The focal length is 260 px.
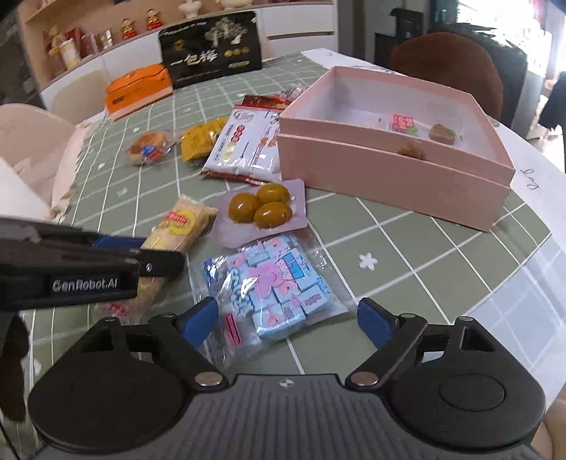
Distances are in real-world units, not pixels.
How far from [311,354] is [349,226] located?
4.13 inches

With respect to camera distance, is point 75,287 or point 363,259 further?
point 363,259

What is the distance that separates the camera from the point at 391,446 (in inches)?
1.33

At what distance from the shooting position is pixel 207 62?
50.4cm

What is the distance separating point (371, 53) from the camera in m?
2.35

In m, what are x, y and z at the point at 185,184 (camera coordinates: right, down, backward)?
(-0.105, -0.058, -0.261)

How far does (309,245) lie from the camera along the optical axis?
0.20 metres

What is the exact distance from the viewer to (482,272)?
16.6cm

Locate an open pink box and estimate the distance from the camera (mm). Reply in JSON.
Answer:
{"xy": [400, 149], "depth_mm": 175}

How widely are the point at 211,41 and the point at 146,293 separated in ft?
1.95

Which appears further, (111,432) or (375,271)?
(375,271)

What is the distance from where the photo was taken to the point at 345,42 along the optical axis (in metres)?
2.46

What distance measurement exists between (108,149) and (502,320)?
55.2cm

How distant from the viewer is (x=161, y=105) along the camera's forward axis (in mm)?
441

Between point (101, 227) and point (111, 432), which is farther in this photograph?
point (101, 227)

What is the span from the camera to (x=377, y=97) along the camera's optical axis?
1.021 ft

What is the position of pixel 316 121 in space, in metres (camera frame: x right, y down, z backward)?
(0.023, -0.089, -0.186)

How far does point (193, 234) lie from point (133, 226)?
0.08 meters
